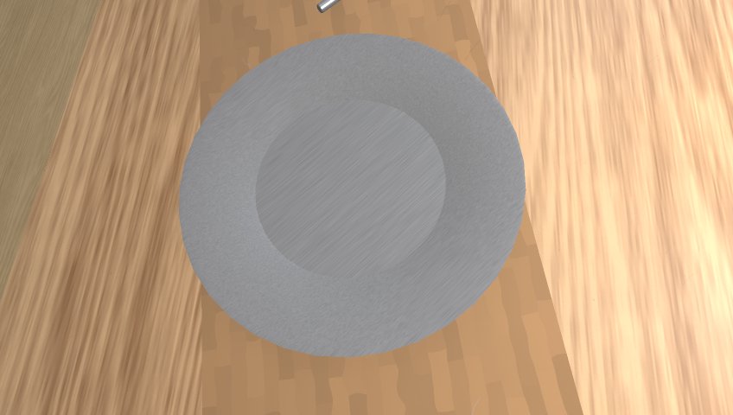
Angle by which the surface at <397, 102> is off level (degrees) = 19°
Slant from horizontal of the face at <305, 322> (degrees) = 14°
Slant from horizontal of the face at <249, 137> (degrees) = 18°
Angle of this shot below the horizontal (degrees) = 69°
